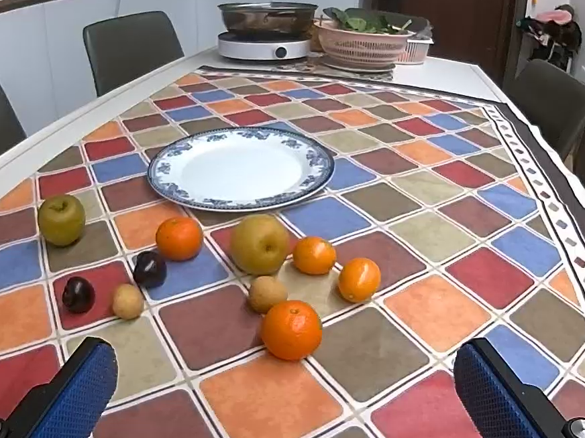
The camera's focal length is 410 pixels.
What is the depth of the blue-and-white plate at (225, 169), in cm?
47.4
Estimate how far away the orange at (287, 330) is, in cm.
26.2
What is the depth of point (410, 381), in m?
0.25
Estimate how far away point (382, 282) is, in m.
0.33
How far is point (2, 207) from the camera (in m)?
0.41
